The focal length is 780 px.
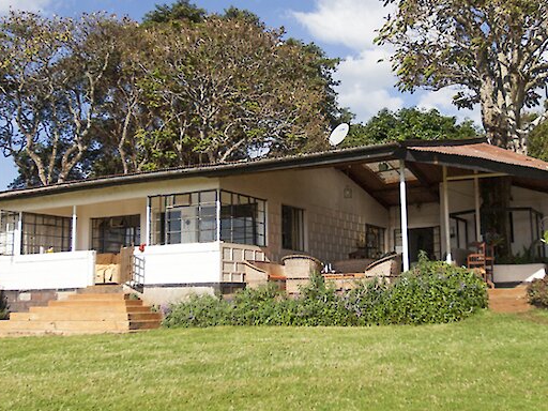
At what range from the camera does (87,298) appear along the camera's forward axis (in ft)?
49.7

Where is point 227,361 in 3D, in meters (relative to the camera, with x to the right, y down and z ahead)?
(-0.50, 1.72, 8.66)

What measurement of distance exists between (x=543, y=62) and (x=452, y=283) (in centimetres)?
897

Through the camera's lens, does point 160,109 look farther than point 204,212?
Yes

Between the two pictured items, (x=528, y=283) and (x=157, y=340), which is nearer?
(x=157, y=340)

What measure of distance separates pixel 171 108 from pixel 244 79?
109 inches

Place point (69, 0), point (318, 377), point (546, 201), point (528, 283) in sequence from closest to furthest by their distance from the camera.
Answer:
point (318, 377) < point (528, 283) < point (546, 201) < point (69, 0)

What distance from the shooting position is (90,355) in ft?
32.2

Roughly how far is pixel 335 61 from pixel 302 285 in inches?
871

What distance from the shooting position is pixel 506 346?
8.66 metres

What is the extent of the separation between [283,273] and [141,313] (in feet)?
10.00

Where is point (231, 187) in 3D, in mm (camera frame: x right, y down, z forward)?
(-821, -350, 15568)

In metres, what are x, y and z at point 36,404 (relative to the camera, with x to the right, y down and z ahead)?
(-2.04, 1.72, 6.90)

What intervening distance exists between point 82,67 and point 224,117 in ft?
17.7

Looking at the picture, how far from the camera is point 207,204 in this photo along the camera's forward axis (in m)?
15.6

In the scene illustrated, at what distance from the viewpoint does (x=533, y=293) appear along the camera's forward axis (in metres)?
12.7

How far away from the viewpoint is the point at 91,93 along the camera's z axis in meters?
27.4

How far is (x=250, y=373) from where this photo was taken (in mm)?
7787

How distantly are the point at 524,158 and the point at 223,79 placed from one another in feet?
39.3

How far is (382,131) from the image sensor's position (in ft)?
95.3

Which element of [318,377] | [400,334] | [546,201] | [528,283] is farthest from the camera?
[546,201]

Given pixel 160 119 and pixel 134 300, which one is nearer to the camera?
pixel 134 300

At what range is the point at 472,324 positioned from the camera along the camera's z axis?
10943 millimetres
